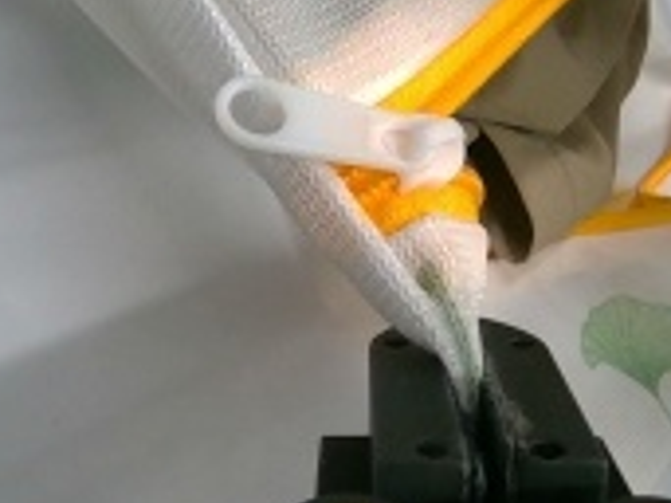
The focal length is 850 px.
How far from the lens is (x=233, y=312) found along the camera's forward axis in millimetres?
151

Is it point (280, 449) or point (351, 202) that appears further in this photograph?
point (280, 449)

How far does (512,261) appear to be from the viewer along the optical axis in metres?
0.21

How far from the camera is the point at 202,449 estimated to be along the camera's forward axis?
0.442ft

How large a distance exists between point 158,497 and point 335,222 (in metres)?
0.06

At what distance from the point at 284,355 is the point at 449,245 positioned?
0.208 ft

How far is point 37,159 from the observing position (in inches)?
5.39

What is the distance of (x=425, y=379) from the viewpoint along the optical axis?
91mm

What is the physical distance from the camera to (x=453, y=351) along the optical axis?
96mm

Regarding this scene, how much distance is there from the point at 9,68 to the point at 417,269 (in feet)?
0.26

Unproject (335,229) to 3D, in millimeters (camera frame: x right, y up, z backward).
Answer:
(0, 2, -94)

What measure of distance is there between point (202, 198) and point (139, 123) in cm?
1.7

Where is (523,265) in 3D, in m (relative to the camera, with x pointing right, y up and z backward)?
(0.048, -0.004, -0.215)

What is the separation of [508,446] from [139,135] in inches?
3.87

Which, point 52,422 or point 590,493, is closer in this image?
point 590,493

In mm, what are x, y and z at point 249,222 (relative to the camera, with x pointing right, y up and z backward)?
(-16, 5, -163)

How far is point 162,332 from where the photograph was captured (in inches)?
5.50

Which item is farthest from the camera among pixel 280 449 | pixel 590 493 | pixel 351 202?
pixel 280 449

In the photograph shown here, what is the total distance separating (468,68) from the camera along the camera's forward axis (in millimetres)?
126

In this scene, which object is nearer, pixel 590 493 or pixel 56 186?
pixel 590 493

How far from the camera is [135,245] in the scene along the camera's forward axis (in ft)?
0.47

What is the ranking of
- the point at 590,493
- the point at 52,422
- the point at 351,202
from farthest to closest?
the point at 52,422 > the point at 351,202 > the point at 590,493
